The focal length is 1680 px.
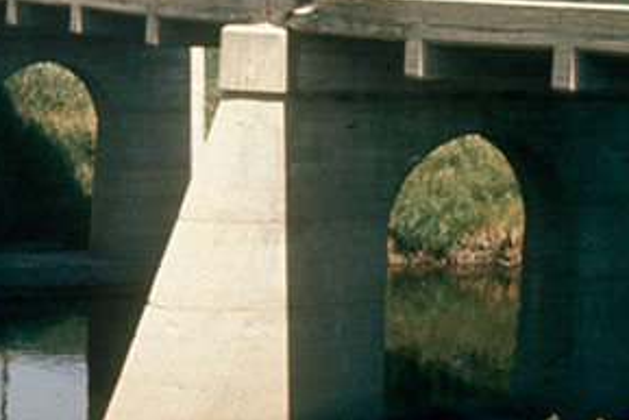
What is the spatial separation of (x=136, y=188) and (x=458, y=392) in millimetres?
9869

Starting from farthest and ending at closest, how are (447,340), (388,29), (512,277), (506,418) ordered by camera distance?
1. (512,277)
2. (447,340)
3. (506,418)
4. (388,29)

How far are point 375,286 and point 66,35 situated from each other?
14089mm

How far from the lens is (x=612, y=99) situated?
21.9 m

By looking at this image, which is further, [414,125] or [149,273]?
[149,273]

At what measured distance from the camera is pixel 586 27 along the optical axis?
14962 millimetres

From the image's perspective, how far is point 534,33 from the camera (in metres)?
15.6

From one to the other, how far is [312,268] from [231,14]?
3.49 metres

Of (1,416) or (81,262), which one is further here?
(81,262)

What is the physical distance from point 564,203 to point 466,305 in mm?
10073

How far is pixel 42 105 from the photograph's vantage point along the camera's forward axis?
40749 mm

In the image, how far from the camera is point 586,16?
15.0m

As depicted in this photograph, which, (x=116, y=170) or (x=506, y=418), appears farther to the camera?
(x=116, y=170)

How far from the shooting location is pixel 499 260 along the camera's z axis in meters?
35.4

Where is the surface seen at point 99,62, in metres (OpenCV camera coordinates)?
(-4.14, -2.85, 32.31)

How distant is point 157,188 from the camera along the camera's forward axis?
3299 cm

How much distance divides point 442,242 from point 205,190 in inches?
623

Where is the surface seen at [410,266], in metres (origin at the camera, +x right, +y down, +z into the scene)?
(1.99, 1.18, 34.99)

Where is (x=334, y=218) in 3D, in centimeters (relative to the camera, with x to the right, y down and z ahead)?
(23, 10, 1990)

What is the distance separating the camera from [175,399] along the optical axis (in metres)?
19.3

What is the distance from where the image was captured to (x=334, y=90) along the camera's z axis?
65.4 ft

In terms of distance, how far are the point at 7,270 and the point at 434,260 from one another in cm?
877

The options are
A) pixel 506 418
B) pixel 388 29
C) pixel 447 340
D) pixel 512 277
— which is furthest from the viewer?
pixel 512 277
